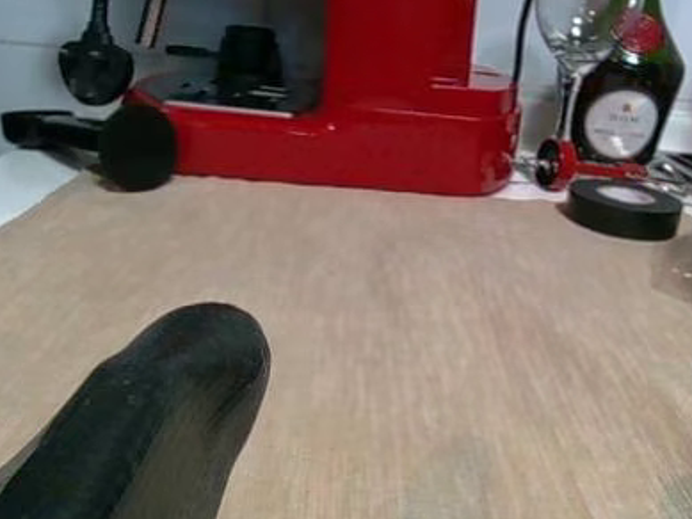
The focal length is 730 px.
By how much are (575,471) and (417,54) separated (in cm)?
30.7

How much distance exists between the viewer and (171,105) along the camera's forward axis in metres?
0.47

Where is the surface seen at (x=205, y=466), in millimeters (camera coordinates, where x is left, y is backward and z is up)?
(16, -84, -24)

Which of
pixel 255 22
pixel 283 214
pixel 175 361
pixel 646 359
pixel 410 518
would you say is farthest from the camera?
pixel 255 22

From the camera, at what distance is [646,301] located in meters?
0.32

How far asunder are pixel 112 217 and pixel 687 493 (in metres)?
0.30

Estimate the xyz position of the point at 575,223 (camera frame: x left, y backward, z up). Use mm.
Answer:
(-141, -431, 22)

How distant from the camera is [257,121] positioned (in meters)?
0.46

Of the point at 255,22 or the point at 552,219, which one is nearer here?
the point at 552,219

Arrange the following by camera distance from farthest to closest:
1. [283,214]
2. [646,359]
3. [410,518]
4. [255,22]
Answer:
[255,22] → [283,214] → [646,359] → [410,518]

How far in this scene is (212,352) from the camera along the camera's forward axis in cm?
8.7

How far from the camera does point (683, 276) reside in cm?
35.5

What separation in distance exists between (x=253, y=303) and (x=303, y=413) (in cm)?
8.1

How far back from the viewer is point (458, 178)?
0.46 m

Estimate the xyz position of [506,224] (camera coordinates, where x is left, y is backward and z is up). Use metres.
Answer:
(-0.095, -0.418, 0.020)

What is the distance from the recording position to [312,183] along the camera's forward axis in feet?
1.51

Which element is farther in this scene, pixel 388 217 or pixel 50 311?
pixel 388 217

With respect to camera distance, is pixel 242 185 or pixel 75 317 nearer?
pixel 75 317

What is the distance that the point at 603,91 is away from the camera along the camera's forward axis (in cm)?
53.7

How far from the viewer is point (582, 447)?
0.22 metres

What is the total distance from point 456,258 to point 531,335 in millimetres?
82

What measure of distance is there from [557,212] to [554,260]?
9.6 cm

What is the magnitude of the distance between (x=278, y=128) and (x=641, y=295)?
242 mm
